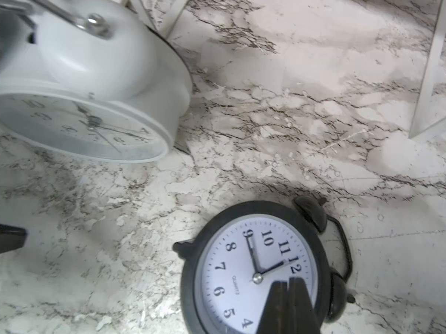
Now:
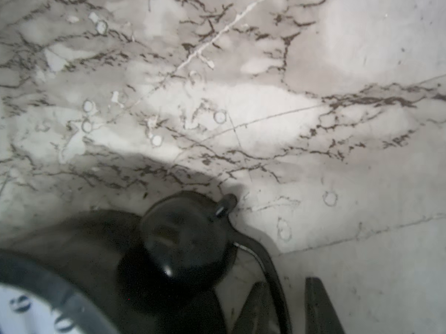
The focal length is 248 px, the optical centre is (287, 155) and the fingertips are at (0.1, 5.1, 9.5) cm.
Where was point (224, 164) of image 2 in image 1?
[336, 194]
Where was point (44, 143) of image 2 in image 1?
[251, 167]
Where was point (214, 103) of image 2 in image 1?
[335, 167]
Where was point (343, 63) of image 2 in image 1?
[389, 164]
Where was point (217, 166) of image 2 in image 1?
[333, 194]
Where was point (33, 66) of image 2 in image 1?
[252, 132]
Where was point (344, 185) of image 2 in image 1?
[386, 212]
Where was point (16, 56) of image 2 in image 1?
[245, 126]
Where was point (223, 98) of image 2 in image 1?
[339, 166]
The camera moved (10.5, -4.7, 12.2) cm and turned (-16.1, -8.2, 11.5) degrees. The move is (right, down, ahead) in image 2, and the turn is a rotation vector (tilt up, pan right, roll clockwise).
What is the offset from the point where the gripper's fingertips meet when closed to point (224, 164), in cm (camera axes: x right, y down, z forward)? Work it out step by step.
In image 1: (336, 194)
Lens distortion: small
Corrected for the turn = (336, 194) rotated by (16.1, 8.2, -11.5) degrees = (374, 110)
Shift in x = 374 - 224 = 150 px
Pixels from centre = 374 - 287 = 87 px
Depth = (focal length · move right - pixels from centre · move ahead) / shift = (248 · 10.5 - 87 · 12.2) / 150 = (2604 - 1061.4) / 150 = 1542.6 / 150 = 10.3 cm
Right of the camera = (x - centre x) · depth / focal length = (224 - 287) · 10.3 / 248 = -2.6 cm
Down from the camera = (y - centre y) · depth / focal length = (164 - 155) · 10.3 / 248 = 0.4 cm
From the fingertips = (right, down, depth) - fingertips = (-2.6, 0.4, 10.3) - (0.1, 5.1, 9.5) = (-2.7, -4.7, 0.8) cm
Between the fingers? no
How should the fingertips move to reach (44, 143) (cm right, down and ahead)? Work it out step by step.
In image 1: (251, 167)
Lens distortion: small
Corrected for the turn = (251, 167) rotated by (16.1, 8.2, -11.5) degrees = (282, 100)
Shift in x = 282 - 44 = 238 px
Pixels from centre = 282 - 287 = -5 px
Depth = (focal length · move right - pixels from centre · move ahead) / shift = (248 · 10.5 - (-5) · 12.2) / 238 = (2604 - (-61)) / 238 = 2665 / 238 = 11.2 cm
Right of the camera = (x - centre x) · depth / focal length = (44 - 287) · 11.2 / 248 = -11.0 cm
Down from the camera = (y - centre y) · depth / focal length = (143 - 155) · 11.2 / 248 = -0.5 cm
From the fingertips = (right, down, depth) - fingertips = (-11.0, -0.5, 11.2) - (0.1, 5.1, 9.5) = (-11.1, -5.6, 1.7) cm
Between the fingers? no
